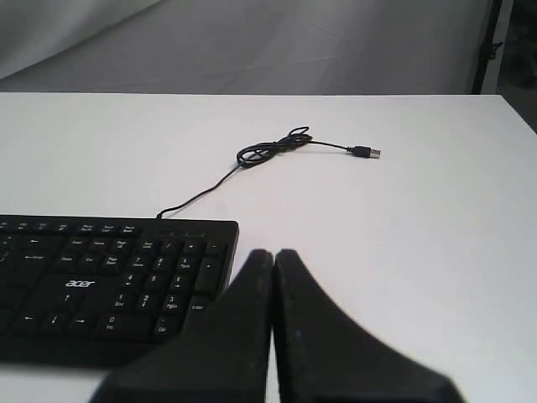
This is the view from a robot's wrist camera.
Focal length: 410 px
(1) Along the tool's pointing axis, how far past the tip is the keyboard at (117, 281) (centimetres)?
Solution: 16.1 cm.
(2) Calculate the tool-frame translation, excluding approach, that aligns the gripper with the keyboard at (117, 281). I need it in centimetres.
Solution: 11.0 cm left, then 10.0 cm down.
